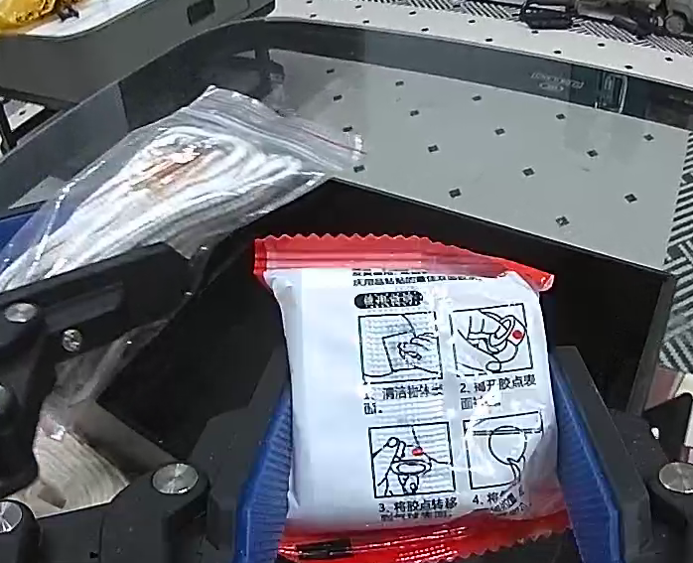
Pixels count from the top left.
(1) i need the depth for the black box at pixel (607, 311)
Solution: 7.3 in
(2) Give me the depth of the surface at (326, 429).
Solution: 4.1 in
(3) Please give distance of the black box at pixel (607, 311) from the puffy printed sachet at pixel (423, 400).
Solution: 4.3 in
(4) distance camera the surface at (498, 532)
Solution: 4.2 in
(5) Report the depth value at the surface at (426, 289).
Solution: 4.4 in
